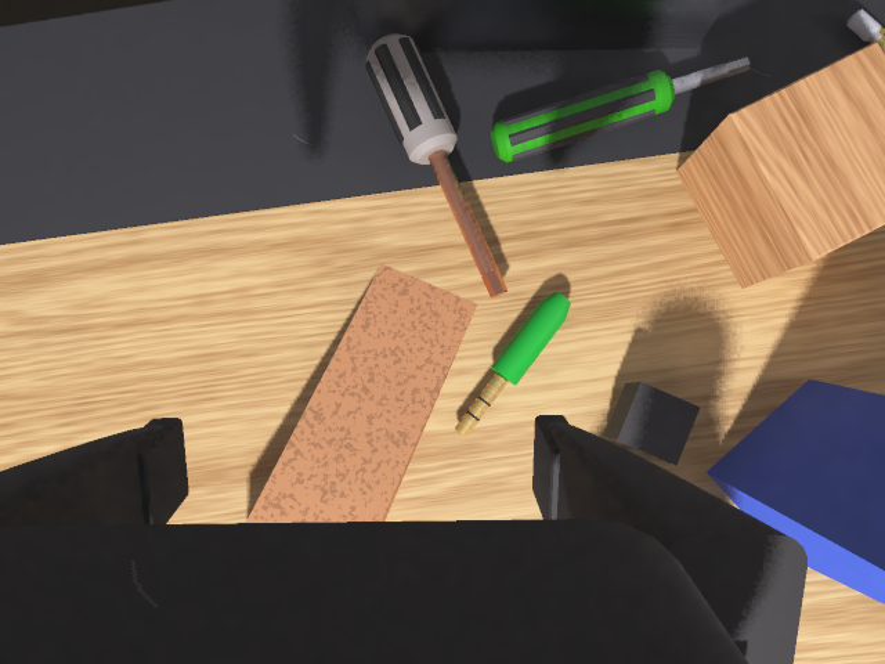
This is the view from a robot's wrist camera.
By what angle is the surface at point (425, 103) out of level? 8°
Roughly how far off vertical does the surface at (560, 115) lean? 83°
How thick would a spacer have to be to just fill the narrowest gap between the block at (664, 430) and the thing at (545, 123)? 10 centimeters
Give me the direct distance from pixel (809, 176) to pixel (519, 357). 12 centimeters
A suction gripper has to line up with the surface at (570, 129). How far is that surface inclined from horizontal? 51°
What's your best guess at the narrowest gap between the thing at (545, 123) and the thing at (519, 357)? 6 centimeters
